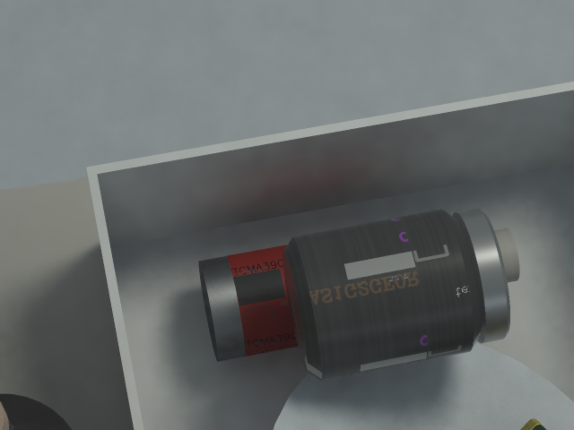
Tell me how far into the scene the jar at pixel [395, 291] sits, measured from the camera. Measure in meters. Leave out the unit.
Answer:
0.828
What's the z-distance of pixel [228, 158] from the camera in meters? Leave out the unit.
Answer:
0.887
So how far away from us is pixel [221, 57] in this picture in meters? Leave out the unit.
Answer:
2.048
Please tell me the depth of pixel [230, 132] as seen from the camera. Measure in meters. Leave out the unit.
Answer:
2.016
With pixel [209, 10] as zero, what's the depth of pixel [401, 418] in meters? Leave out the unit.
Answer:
-1.169
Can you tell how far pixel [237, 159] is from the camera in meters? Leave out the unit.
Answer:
0.890
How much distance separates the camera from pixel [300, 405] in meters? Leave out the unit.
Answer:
0.864
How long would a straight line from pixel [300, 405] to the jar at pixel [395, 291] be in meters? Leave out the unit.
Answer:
0.083
